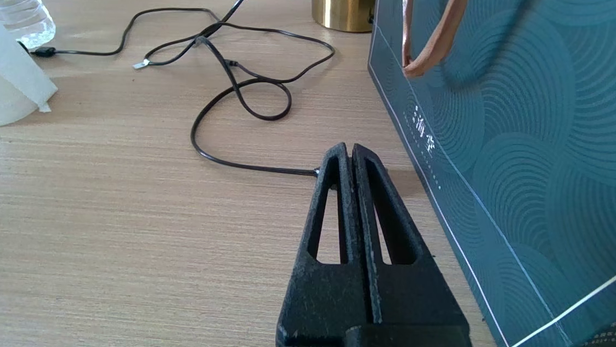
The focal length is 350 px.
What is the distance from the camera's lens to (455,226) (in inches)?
9.64

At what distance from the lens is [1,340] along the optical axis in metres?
0.222

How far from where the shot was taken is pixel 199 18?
509mm

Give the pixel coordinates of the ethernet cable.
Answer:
(236, 87)

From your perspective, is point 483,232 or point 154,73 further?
point 154,73

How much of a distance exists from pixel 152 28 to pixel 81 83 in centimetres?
13.7

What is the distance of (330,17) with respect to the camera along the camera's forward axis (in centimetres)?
47.4

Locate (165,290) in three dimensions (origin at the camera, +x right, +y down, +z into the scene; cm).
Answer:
(-9.6, 7.9, 24.0)

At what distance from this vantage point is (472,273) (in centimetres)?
22.9

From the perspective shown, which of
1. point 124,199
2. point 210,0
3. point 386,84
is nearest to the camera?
point 124,199

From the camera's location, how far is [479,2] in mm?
177

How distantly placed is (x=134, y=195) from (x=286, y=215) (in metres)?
0.131

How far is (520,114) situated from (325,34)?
35.9 centimetres

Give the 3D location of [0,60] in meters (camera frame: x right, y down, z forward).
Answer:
(-0.289, -0.107, 0.333)

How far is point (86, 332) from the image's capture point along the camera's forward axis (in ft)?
0.731

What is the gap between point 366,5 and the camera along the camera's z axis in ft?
1.486

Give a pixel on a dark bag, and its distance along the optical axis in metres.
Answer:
(516, 134), 0.164 metres

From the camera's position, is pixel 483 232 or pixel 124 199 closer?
pixel 483 232

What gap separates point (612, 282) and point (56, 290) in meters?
0.311
